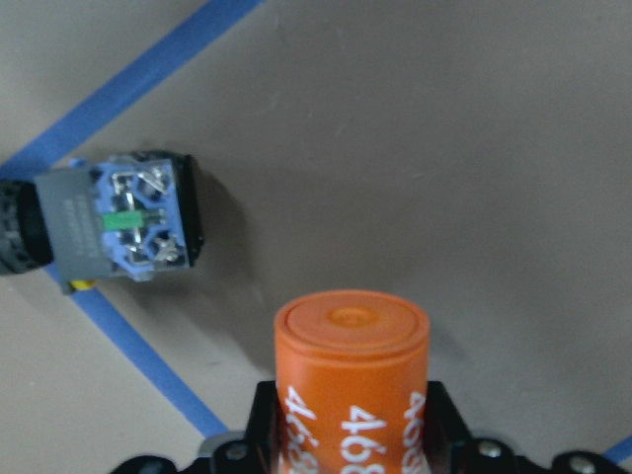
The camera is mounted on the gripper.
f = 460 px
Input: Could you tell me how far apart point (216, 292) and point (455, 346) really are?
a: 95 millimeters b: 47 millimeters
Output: a
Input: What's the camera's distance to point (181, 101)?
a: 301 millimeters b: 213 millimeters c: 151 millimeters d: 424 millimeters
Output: c
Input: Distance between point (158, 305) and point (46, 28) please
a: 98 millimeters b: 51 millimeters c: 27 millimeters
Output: a
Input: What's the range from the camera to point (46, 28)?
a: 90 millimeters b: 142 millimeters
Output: b
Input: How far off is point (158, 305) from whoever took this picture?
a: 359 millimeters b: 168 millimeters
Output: b
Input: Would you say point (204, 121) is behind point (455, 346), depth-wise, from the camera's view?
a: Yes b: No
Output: b
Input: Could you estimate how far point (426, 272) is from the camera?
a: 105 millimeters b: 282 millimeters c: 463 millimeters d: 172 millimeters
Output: d
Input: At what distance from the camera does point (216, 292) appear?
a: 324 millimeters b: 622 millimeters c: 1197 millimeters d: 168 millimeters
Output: d
